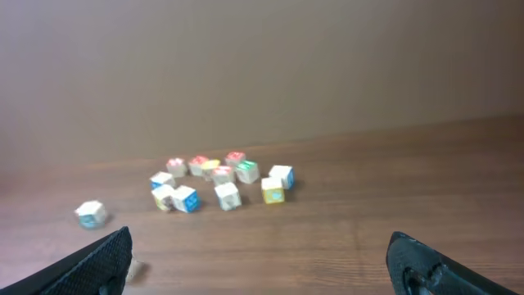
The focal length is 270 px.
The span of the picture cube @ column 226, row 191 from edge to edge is 32mm.
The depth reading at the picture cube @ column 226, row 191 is 433mm.
